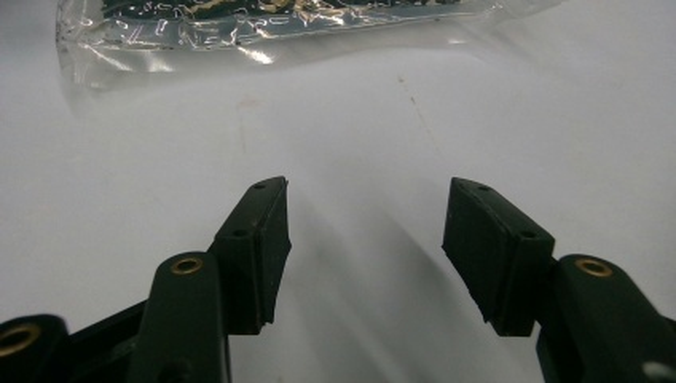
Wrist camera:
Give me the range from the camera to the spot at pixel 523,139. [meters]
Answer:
about 0.142 m
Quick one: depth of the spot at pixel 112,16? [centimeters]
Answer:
about 15.9 cm
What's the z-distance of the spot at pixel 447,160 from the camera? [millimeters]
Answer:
about 137 mm
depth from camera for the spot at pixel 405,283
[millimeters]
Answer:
about 112 mm
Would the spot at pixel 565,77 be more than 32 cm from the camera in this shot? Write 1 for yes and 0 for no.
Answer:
0
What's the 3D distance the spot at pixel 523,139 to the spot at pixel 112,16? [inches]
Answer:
about 7.5 in
